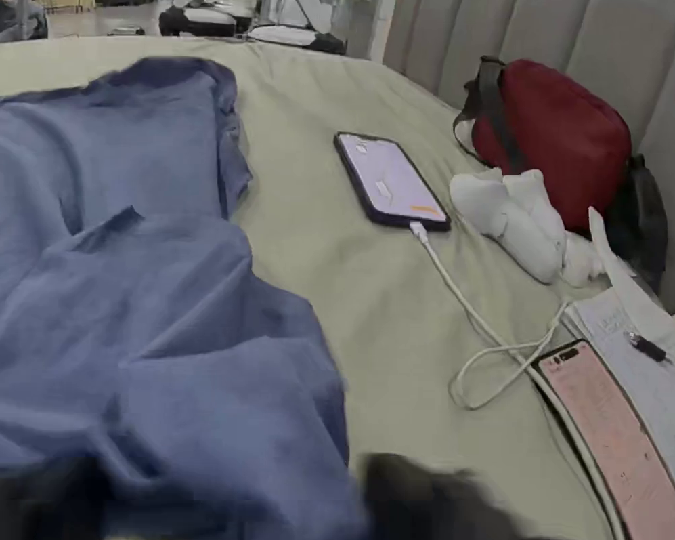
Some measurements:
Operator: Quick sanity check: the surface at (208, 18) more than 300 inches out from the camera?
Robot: no
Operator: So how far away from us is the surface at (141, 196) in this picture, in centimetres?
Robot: 22.1 centimetres
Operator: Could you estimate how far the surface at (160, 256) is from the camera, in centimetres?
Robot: 17.2 centimetres
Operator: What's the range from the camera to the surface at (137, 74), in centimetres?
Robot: 36.2 centimetres
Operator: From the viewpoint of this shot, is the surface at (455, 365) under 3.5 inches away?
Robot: no
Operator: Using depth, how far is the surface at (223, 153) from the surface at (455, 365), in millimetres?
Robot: 231 millimetres
